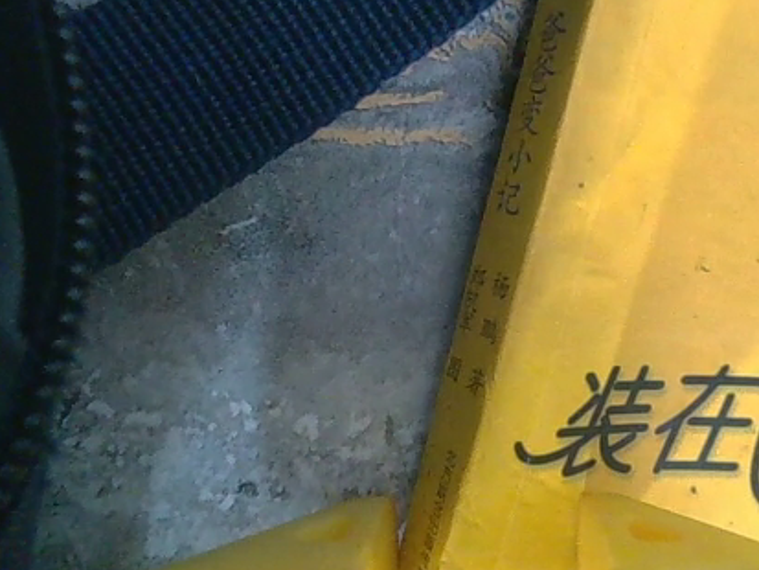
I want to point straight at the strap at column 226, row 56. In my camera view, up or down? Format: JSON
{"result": "up"}
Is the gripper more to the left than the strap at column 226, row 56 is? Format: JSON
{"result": false}
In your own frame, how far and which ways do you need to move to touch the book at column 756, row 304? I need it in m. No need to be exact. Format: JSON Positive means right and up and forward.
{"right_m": 0.03, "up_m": 0.03, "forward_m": 0.01}
